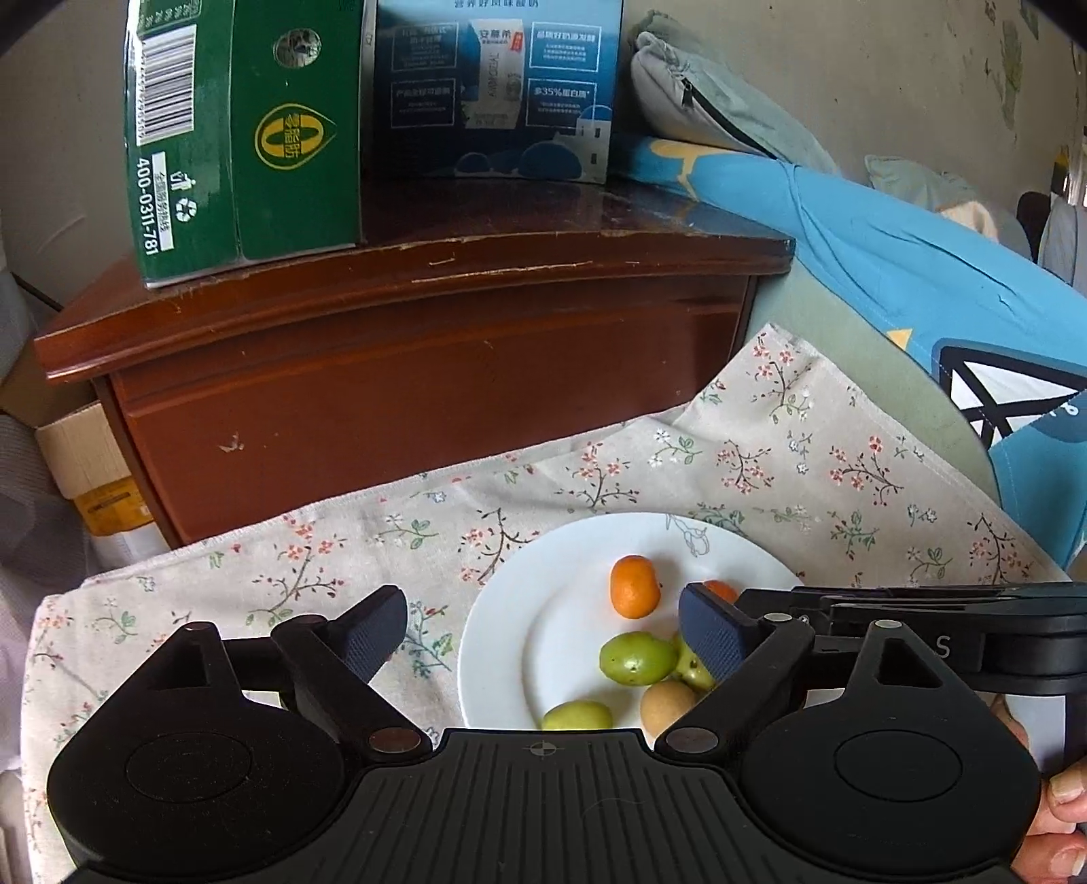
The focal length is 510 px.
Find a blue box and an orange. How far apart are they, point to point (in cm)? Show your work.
Blue box: at (481, 87), depth ≈ 37.7 cm
Orange: at (636, 590), depth ≈ 25.5 cm
Offset in the image plane ≈ 43.6 cm
Depth offset = 37.7 - 25.5 = 12.2 cm
Distance = sqrt(offset in the image plane^2 + depth offset^2) = sqrt(43.6^2 + 12.2^2) = 45.3 cm
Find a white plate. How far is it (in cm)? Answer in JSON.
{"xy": [537, 627], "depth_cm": 25.5}
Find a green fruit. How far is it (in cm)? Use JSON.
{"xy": [636, 658], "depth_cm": 22.1}
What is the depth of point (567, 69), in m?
0.36
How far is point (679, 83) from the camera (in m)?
0.33
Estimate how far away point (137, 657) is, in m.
0.21
